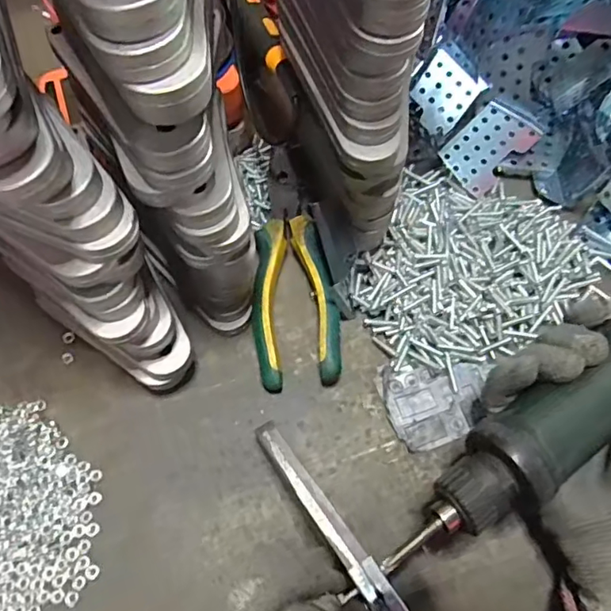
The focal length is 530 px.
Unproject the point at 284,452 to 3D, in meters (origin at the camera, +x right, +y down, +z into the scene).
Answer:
(-0.011, 0.075, 0.276)

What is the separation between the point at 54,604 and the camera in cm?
27.7

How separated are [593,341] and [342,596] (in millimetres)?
160

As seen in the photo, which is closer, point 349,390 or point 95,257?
point 95,257

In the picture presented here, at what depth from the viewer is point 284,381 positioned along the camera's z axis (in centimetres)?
32.9

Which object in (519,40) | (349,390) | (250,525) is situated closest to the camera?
(250,525)

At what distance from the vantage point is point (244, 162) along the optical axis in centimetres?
39.2

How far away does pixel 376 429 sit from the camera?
317 millimetres

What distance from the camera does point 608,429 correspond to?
249mm

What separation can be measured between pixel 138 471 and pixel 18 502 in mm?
65

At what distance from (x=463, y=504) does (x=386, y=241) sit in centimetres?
17.7

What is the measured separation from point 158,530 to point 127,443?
0.052 meters

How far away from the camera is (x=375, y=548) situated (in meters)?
0.292

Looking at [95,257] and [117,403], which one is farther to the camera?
[117,403]

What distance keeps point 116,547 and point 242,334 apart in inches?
5.39

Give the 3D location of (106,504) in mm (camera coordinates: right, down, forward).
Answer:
(-111, 111, 298)

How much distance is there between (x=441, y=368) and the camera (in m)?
0.327

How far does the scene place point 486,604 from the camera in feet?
0.923

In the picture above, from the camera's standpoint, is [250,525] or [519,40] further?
[519,40]

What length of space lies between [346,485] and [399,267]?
137 mm

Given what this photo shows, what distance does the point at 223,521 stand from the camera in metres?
0.297

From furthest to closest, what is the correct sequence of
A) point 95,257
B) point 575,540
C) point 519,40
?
point 519,40 > point 575,540 > point 95,257

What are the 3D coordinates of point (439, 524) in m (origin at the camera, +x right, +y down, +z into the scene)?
(0.058, 0.095, 0.236)
